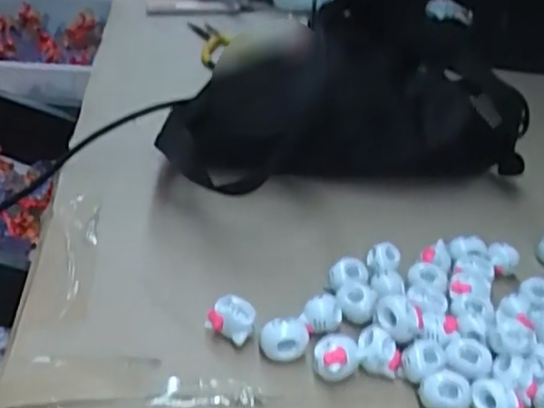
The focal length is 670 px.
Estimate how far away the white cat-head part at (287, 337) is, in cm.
35.9
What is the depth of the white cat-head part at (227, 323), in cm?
36.4
